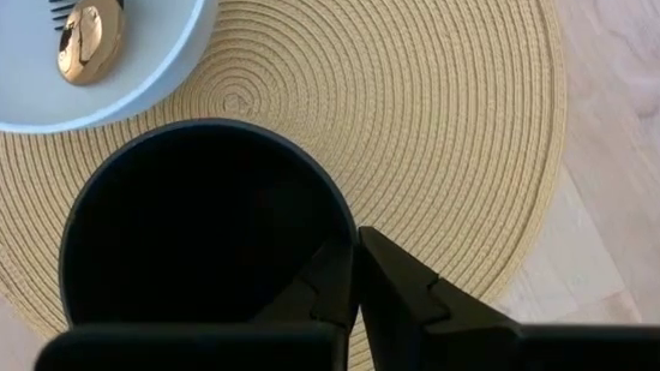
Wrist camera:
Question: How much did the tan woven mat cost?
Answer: The photo doesn't show what the mat cost, so I can't tell.

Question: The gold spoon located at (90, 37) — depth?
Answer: Its depth is about 19.1 cm.

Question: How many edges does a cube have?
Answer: 12 edges

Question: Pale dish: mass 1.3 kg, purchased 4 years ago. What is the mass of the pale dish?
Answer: 1.3 kg

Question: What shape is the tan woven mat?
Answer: Round

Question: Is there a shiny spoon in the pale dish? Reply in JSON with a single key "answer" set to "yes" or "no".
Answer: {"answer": "yes"}

